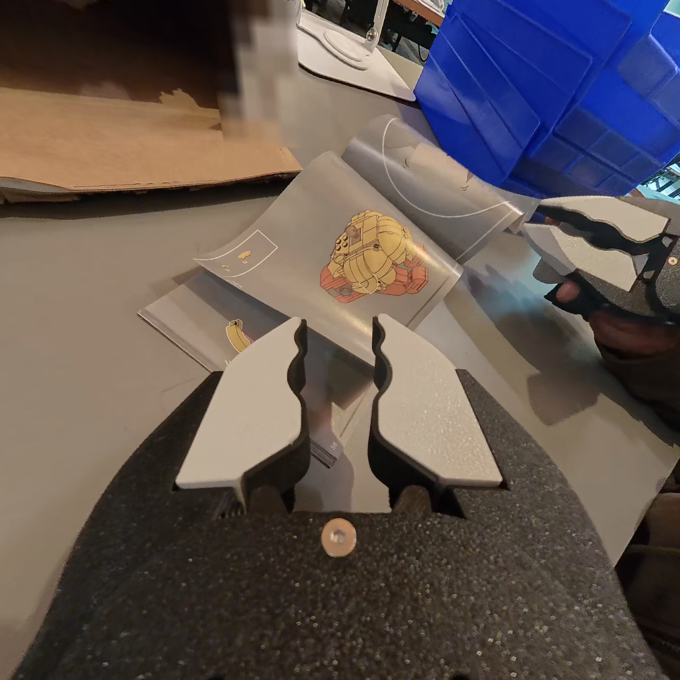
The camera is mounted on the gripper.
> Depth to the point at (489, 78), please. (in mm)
About 345 millimetres
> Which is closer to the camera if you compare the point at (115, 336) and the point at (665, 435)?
The point at (115, 336)
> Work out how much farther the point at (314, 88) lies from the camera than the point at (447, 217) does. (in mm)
About 120 millimetres
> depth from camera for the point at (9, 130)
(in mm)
About 159 millimetres
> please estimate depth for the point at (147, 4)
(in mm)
About 264 millimetres
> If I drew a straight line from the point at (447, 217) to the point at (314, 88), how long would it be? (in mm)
About 260 millimetres
